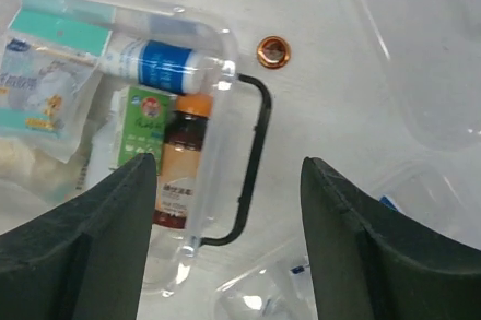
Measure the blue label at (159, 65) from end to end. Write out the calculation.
Actual size ≈ 3.2 cm
Edge pixels: (141, 62), (185, 71)
Size in the image = sqrt((185 - 141)^2 + (71 - 62)^2) = 45 px
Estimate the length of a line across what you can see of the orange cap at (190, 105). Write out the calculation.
Actual size ≈ 2.7 cm
Edge pixels: (175, 105), (211, 105)
Size in the image = 211 - 175 = 36 px
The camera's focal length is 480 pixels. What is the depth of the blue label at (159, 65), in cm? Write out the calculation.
Distance from the camera = focal length * actual size / size in the image = 480 * 3.2 / 45 = 34.1 cm
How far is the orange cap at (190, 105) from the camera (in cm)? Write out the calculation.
Distance from the camera = focal length * actual size / size in the image = 480 * 2.7 / 36 = 36.0 cm
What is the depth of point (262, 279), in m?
0.379
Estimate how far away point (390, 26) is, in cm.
37.6
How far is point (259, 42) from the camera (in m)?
0.383
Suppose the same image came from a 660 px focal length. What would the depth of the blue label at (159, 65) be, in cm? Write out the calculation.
Distance from the camera = focal length * actual size / size in the image = 660 * 3.2 / 45 = 46.9 cm
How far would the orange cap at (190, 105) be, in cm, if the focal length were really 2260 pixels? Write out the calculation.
Distance from the camera = focal length * actual size / size in the image = 2260 * 2.7 / 36 = 169.5 cm
